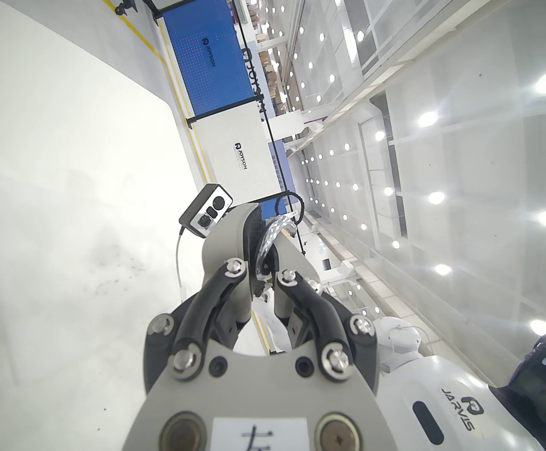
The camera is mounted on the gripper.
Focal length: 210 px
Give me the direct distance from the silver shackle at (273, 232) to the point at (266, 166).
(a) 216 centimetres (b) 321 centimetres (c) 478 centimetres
b
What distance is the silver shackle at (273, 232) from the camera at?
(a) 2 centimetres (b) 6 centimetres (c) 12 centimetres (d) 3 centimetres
c
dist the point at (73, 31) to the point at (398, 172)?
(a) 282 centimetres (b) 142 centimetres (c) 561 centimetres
c
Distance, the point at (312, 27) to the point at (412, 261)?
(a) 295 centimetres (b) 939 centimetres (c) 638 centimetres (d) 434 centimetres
c
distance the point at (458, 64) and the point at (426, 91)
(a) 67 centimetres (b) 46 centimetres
a
